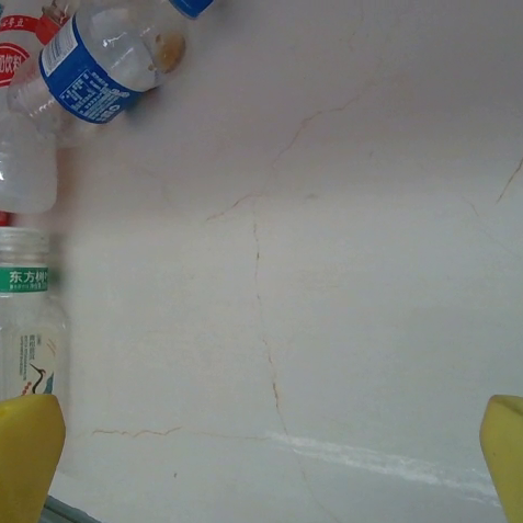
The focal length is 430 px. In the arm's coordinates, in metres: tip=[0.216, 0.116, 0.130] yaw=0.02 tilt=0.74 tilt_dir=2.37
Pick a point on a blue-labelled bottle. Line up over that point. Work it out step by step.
Blue-labelled bottle: at (93, 60)
Where the gripper would land: (414, 347)
Error right in the picture ≈ -0.162 m
Error up in the picture ≈ 0.153 m
Picture right, in the arm's axes = (cos(yaw), sin(yaw)) = (cos(0.02), sin(0.02)) = (1.000, 0.020)
Picture up, in the arm's axes = (-sin(yaw), cos(yaw)) = (-0.020, 1.000)
Move = error right × picture right + error up × picture up = -0.162 × (1.000, 0.020) + 0.153 × (-0.020, 1.000) = (-0.165, 0.150) m
Target = tip + move = (0.216, 0.116) + (-0.165, 0.150) = (0.051, 0.266) m
Length of the move = √((-0.165)² + 0.150²) = 0.223 m
Already lined up (within 0.02 m)? 0.223 ≥ 0.02, so no
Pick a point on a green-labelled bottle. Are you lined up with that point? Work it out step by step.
Green-labelled bottle: at (16, 340)
Where the gripper would land: (414, 347)
Error right in the picture ≈ -0.267 m
Error up in the picture ≈ -0.015 m
Picture right, in the arm's axes = (cos(yaw), sin(yaw)) = (cos(0.02), sin(0.02)) = (1.000, 0.020)
Picture up, in the arm's axes = (-sin(yaw), cos(yaw)) = (-0.020, 1.000)
Move = error right × picture right + error up × picture up = -0.267 × (1.000, 0.020) + (-0.015) × (-0.020, 1.000) = (-0.267, -0.020) m
Target = tip + move = (0.216, 0.116) + (-0.267, -0.020) = (-0.051, 0.096) m
Length of the move = √((-0.267)² + (-0.020)²) = 0.268 m
Lined up (within 0.02 m)? 0.268 ≥ 0.02, so no
